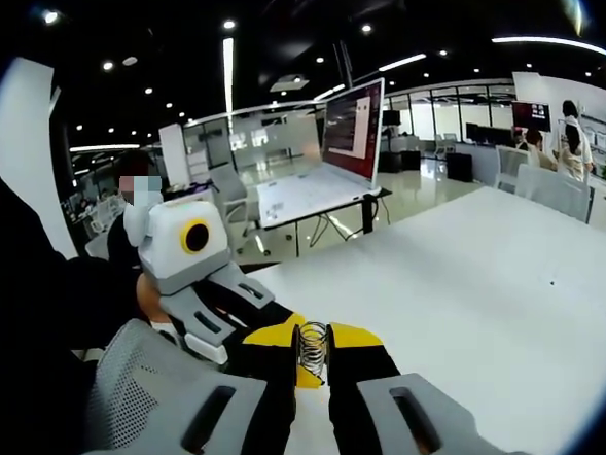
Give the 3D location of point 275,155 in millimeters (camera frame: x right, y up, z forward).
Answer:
(-706, 1820, 5324)

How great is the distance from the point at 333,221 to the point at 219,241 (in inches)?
97.86

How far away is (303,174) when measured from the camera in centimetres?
71.2

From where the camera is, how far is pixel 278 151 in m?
5.365

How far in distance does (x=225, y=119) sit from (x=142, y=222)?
589.7cm

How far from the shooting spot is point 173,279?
0.464 feet

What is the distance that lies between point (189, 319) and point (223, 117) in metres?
5.976

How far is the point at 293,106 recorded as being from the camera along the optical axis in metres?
5.088

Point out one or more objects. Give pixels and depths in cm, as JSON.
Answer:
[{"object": "spring", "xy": [315, 351], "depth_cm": 10.8}]

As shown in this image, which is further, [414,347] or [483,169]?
[483,169]

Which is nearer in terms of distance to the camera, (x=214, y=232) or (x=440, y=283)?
(x=214, y=232)

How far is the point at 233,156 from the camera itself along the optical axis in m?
5.251

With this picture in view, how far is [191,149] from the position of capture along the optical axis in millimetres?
5033

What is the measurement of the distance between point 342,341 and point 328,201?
37.8 centimetres

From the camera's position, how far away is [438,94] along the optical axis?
3860 millimetres

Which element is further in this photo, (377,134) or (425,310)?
(377,134)

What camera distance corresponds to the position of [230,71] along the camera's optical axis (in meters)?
3.247

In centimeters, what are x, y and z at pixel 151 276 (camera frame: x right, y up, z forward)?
(-12.1, -3.9, 14.1)
